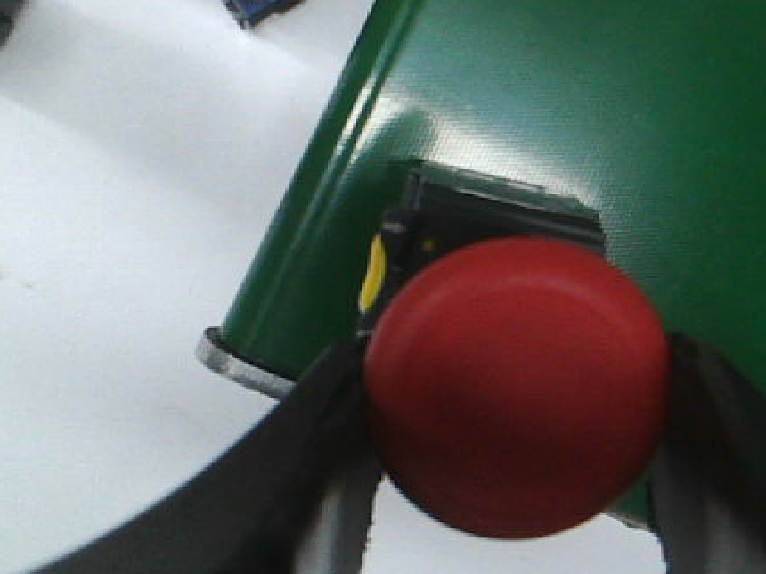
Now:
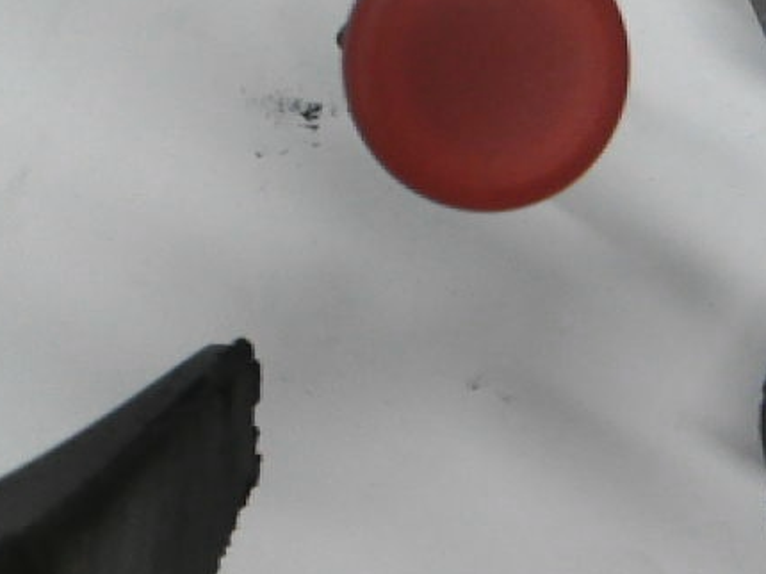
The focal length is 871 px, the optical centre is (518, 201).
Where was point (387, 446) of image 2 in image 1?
out of view
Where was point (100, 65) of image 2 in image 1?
out of view
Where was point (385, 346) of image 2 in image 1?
out of view
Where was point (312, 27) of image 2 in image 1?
out of view
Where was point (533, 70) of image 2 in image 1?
out of view
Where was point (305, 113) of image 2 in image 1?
out of view
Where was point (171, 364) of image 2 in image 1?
out of view
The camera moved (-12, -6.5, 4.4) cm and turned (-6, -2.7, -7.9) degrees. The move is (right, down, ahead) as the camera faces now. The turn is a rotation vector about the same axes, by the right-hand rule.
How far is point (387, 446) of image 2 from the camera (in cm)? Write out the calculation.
In image 1: out of view, so can't triangulate
Estimated depth: about 20.2 cm
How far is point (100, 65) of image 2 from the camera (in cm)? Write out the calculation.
In image 1: out of view, so can't triangulate
Estimated depth: about 18.1 cm
